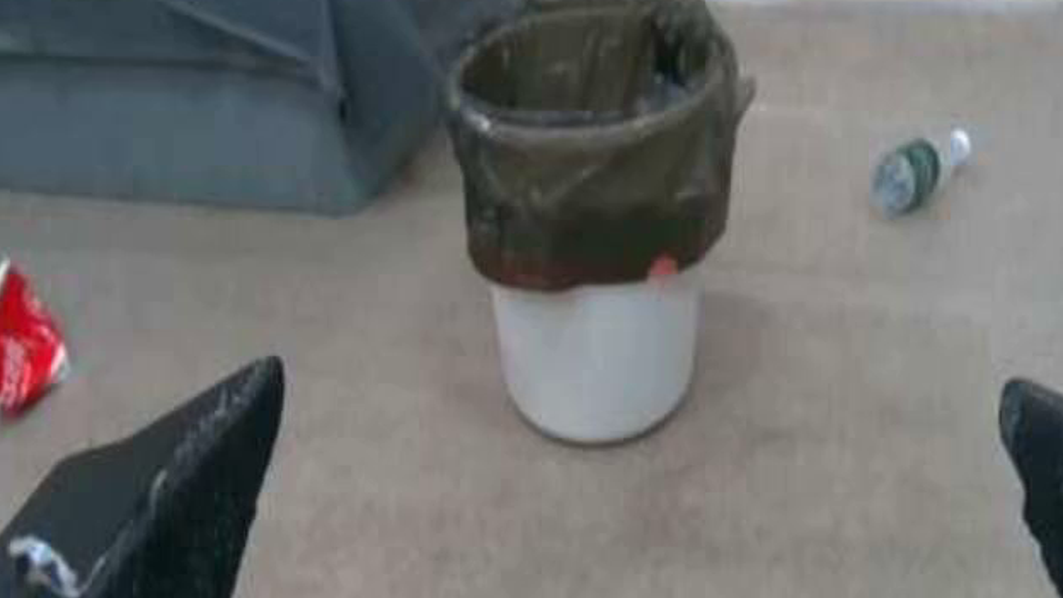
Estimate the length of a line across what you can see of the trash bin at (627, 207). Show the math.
True span ~ 22.3 cm
Opposite edges: (470, 232), (729, 192)
Span in the image = sqrt((729 - 470)**2 + (232 - 192)**2) = 262 px
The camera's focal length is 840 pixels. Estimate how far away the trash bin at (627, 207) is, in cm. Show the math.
Distance = focal length * true span / span in the image = 840 * 22.3 / 262 = 71.5 cm
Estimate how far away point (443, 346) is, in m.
0.931
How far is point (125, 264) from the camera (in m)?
1.112
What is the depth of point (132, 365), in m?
0.954
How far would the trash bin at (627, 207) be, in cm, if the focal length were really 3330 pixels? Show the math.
Distance = focal length * true span / span in the image = 3330 * 22.3 / 262 = 283.4 cm
